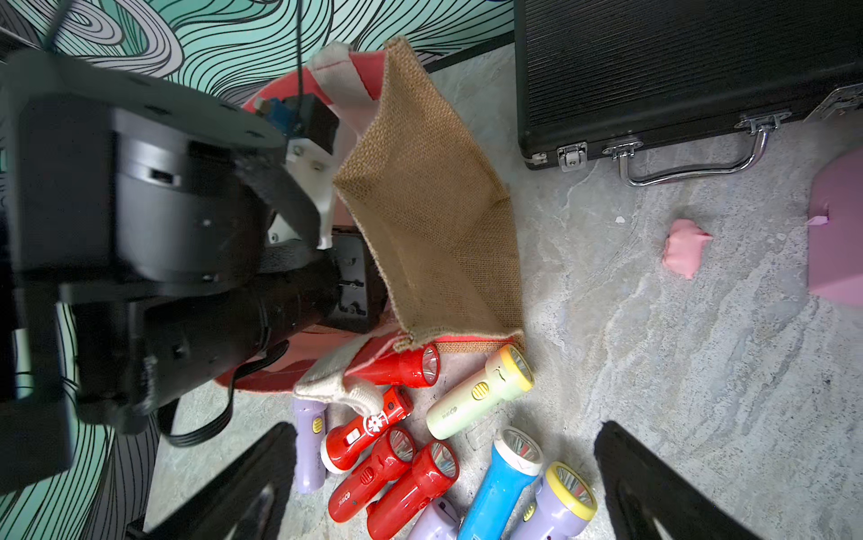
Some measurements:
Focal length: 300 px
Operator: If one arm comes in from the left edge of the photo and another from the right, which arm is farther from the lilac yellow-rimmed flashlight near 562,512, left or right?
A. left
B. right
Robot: A
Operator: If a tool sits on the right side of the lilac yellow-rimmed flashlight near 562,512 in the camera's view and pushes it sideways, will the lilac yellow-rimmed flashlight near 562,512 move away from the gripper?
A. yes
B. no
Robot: B
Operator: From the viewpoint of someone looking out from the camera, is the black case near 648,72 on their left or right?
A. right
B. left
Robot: A
